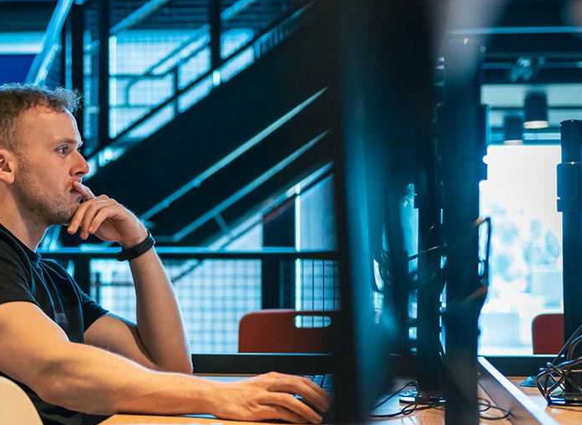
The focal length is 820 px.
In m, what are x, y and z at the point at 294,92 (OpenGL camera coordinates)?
(0.00, 0.09, -0.59)

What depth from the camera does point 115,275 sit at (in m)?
4.72

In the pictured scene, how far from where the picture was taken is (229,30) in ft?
16.1

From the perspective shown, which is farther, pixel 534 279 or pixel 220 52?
pixel 534 279

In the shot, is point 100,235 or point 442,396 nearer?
point 442,396

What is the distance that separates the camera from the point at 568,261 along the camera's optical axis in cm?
152

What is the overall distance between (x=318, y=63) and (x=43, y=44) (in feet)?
13.7

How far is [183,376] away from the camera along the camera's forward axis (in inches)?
55.5

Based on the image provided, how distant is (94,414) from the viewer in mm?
1499

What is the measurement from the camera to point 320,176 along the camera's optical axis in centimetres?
57

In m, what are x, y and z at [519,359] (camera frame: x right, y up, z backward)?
(0.53, -0.34, -1.95)

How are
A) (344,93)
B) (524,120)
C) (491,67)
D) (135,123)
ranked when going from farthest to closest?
(524,120)
(135,123)
(491,67)
(344,93)

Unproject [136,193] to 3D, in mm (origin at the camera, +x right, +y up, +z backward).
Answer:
(-808, 102, -4273)

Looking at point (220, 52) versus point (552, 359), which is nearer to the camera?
point (552, 359)

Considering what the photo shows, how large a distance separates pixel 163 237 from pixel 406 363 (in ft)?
14.3

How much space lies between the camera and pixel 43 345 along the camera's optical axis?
1.42 metres

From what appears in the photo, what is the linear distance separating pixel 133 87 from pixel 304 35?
5267 millimetres

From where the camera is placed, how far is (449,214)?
32.9 inches

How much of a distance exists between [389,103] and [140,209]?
12.2 ft

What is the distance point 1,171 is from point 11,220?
115mm

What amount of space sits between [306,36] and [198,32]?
503cm

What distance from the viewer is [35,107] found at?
6.18 feet

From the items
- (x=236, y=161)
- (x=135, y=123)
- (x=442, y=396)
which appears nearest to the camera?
(x=442, y=396)
